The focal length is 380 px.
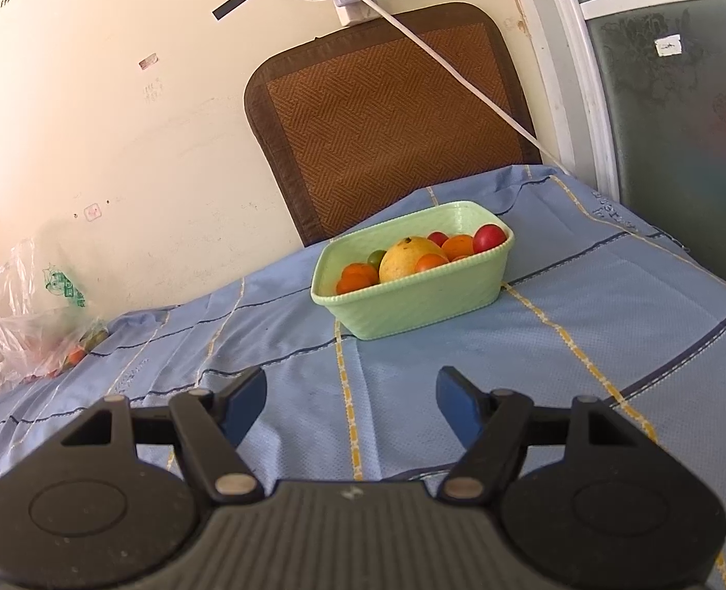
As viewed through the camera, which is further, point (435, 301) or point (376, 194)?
point (376, 194)

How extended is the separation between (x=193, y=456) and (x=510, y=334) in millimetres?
245

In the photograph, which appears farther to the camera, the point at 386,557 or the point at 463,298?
the point at 463,298

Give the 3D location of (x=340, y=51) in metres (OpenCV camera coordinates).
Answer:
(-0.027, -0.315, 0.428)

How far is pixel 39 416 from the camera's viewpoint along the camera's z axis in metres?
0.380

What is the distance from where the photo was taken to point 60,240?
52.1cm

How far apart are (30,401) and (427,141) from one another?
732 millimetres

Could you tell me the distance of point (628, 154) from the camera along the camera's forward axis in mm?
395

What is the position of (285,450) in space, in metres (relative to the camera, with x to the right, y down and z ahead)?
(-0.050, 0.101, 0.232)

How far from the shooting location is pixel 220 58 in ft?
1.437

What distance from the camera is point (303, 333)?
1.216 ft

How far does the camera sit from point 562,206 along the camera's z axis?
403 millimetres

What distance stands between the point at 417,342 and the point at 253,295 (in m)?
0.302

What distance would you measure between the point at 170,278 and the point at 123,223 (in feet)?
0.403

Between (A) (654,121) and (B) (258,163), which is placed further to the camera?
(B) (258,163)

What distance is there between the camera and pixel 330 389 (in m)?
0.280

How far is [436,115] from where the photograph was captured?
486 millimetres

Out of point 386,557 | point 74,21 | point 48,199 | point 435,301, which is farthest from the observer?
point 48,199

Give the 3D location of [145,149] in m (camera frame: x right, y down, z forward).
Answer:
(-0.326, -0.217, 0.482)

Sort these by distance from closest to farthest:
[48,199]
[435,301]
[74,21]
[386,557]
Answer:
[386,557] < [435,301] < [74,21] < [48,199]

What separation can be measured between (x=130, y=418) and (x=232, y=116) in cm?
50.7

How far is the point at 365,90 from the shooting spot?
46.0cm

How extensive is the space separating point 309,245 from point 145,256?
0.277 meters
